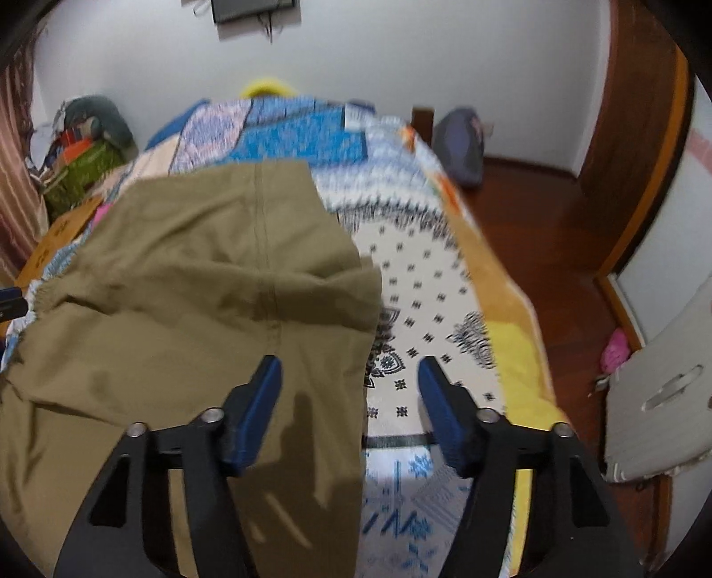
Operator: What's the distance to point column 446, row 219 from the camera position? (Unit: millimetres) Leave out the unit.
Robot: 283
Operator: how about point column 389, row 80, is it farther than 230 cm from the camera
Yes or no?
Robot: no
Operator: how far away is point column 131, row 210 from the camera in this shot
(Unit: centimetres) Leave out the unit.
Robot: 19.5
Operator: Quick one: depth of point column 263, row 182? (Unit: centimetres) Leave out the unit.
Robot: 27.5
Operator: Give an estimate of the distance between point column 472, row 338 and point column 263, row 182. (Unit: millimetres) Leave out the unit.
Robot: 258
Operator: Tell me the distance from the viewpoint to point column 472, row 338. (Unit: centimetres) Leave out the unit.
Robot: 18.5
